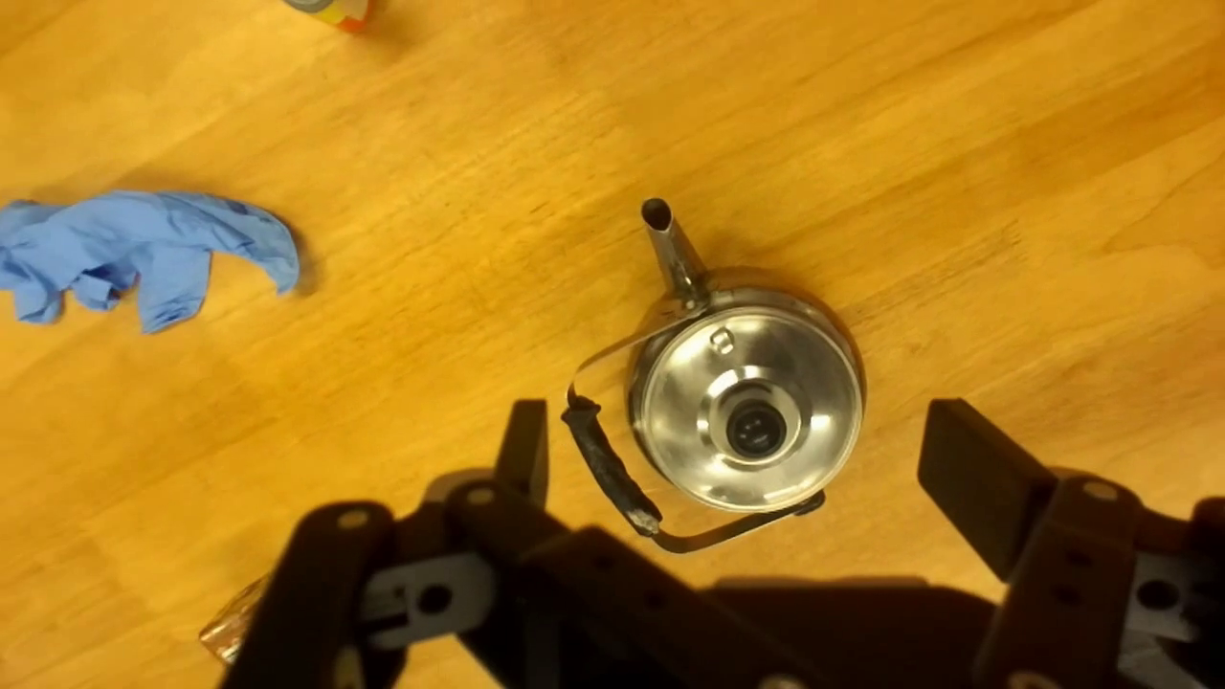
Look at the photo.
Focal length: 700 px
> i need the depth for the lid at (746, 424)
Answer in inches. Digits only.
11.3
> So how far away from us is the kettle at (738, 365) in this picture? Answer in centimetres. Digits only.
29.6
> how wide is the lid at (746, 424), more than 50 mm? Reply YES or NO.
YES
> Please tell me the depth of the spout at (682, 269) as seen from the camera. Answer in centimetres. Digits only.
31.0
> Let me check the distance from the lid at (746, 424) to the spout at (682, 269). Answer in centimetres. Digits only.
7.4
